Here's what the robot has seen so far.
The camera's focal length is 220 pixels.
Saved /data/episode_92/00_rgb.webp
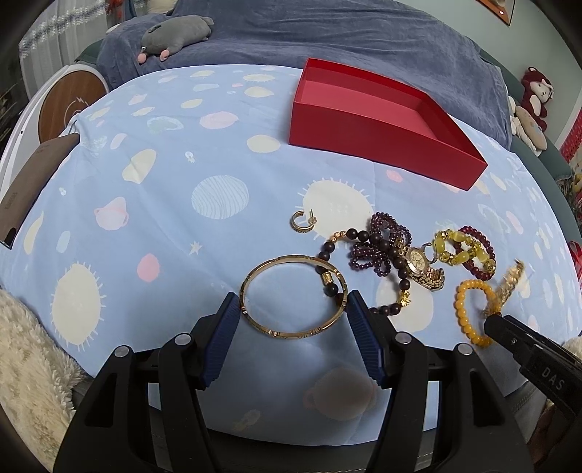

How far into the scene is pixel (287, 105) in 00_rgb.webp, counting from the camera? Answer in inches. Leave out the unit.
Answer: 10.7
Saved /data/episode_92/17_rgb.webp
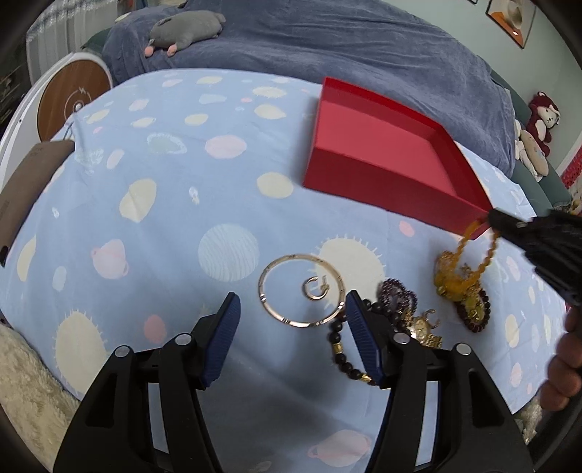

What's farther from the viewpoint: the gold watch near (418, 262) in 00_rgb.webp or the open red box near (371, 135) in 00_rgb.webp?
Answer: open red box
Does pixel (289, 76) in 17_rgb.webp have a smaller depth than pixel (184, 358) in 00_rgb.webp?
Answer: no
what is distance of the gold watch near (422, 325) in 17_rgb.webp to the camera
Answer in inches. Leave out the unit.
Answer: 5.6
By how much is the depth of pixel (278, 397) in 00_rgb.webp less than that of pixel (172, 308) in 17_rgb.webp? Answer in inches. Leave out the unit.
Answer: 1.2
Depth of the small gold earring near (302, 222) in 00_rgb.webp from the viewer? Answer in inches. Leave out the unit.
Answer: 6.4
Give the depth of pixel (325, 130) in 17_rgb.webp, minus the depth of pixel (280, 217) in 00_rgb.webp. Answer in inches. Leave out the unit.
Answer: 4.5
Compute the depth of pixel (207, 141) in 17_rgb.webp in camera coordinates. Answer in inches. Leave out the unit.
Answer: 8.9
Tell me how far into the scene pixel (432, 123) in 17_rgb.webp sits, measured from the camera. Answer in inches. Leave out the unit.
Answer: 12.5
